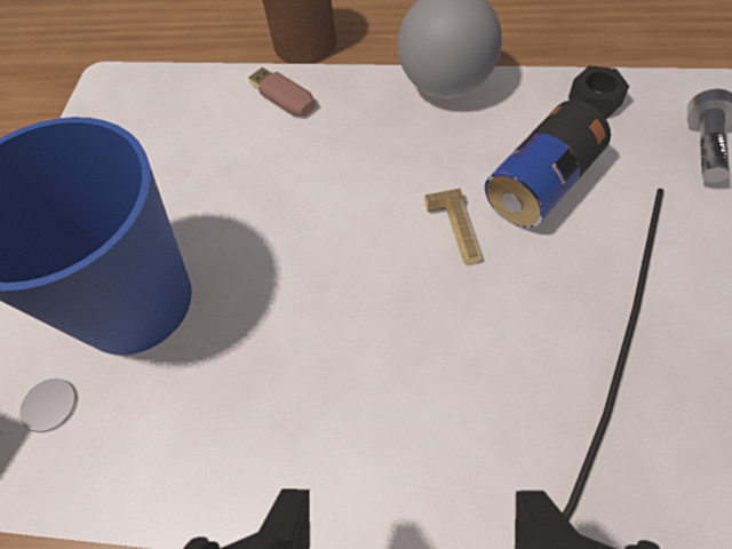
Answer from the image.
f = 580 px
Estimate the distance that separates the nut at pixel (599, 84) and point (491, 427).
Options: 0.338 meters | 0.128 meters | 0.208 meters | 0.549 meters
0.208 meters
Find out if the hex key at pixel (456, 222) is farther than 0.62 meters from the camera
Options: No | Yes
No
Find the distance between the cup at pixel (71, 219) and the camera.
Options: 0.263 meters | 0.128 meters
0.263 meters
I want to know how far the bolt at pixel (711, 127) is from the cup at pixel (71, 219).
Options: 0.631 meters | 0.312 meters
0.312 meters
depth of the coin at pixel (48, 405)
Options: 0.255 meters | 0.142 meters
0.255 meters
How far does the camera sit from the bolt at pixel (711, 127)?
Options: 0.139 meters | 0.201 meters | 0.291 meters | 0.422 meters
0.291 meters
